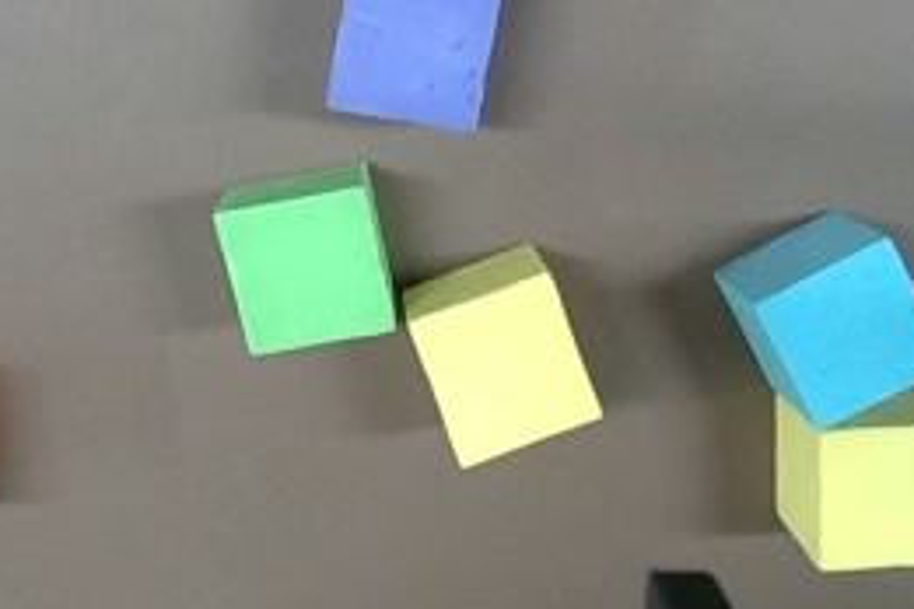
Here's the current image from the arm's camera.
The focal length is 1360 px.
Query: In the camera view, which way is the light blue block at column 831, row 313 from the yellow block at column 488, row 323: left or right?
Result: right
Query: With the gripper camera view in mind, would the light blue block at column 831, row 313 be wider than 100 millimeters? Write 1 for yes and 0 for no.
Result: 0
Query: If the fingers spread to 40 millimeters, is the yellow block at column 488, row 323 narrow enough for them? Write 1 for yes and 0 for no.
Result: 0
